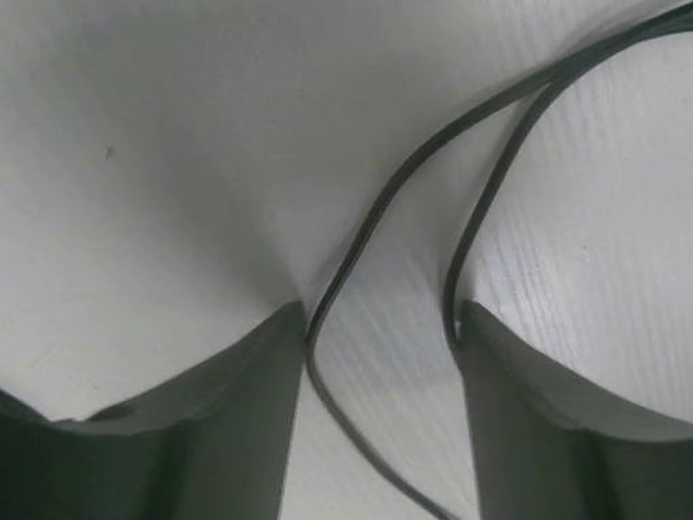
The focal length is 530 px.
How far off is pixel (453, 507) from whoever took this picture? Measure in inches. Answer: Approximately 8.2 in
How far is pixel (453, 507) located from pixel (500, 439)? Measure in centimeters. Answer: Approximately 13.5 cm
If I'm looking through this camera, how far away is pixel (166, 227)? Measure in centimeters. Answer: Approximately 13.6 cm
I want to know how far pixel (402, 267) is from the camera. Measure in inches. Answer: Approximately 5.5 in
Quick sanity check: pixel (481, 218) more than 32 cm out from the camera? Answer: No
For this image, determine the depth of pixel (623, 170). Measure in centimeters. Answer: Approximately 12.1 cm
